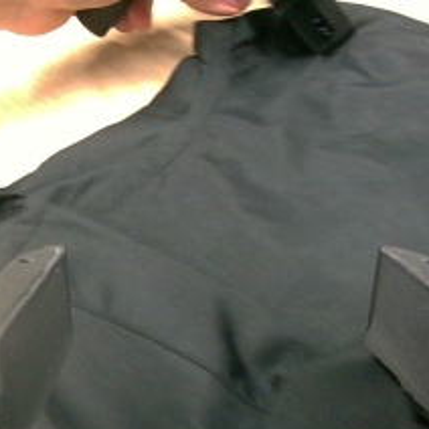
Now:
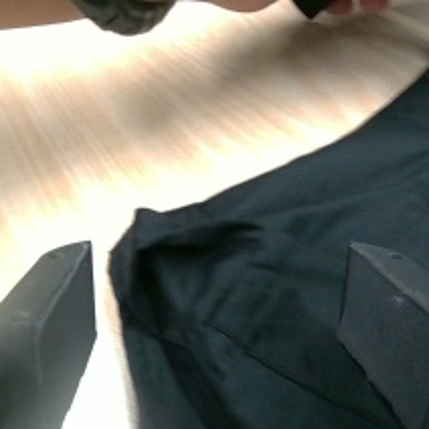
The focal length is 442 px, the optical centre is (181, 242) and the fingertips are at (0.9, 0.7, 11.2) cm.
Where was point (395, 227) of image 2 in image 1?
[128, 189]
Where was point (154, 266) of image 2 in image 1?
out of view
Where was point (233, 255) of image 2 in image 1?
[7, 218]
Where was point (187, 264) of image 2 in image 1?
out of view
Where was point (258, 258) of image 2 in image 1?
[21, 217]
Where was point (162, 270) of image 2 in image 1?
out of view
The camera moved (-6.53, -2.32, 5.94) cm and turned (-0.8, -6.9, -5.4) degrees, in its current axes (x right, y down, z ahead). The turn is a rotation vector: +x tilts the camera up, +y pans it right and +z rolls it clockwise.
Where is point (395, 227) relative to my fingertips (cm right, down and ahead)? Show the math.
Same point in image 1: (128, 189)
Lens distortion: small
Without the rotation = (128, 189) rotated by (0.8, 6.9, 5.4) degrees = (187, 181)
Parallax in x = 187 - 395 = -208 px
Pixels from centre = 187 - 181 = 6 px
Depth = (focal length * move right - pixels from centre * move ahead) / parallax = (442 * (-6.53) - 6 * 5.94) / (-208) = (-2886.26 - 35.64) / (-208) = -2921.9 / (-208) = 14.0 cm
Right of the camera = (x - centre x) * depth / focal length = (395 - 181) * 14.0 / 442 = 6.8 cm
Down from the camera = (y - centre y) * depth / focal length = (227 - 242) * 14.0 / 442 = -0.5 cm
From the fingertips = (right, down, depth) - fingertips = (6.8, -0.5, 14.0) - (0.9, 0.7, 11.2) = (5.9, -1.2, 2.8) cm
Between the fingers? no
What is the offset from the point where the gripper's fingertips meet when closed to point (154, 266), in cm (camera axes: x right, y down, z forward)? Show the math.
Same point in image 1: out of view, so can't triangulate
Depth by eye ~ 13.1 cm
Right of the camera = (x - centre x) * depth / focal length = (154 - 181) * 13.1 / 442 = -0.8 cm
Down from the camera = (y - centre y) * depth / focal length = (266 - 242) * 13.1 / 442 = 0.7 cm
From the fingertips = (right, down, depth) - fingertips = (-0.8, 0.7, 13.1) - (0.9, 0.7, 11.2) = (-1.7, 0.0, 1.9) cm
Between the fingers? no
